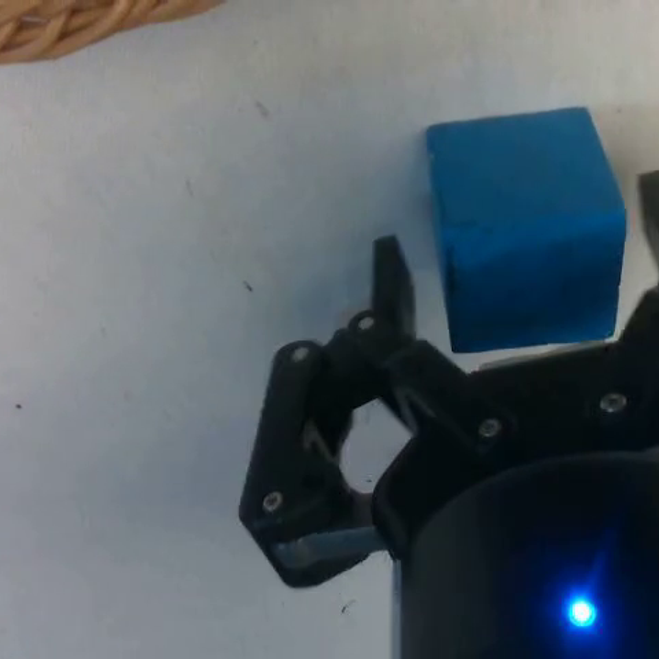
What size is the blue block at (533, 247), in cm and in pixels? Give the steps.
Real size ≈ 6.6 cm
Endpoints: (520, 116), (543, 343)
Size in the image = √((543 − 520)² + (343 − 116)²) = 228 px
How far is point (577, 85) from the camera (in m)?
0.24
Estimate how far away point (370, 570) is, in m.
0.44
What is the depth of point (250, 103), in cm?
24.1
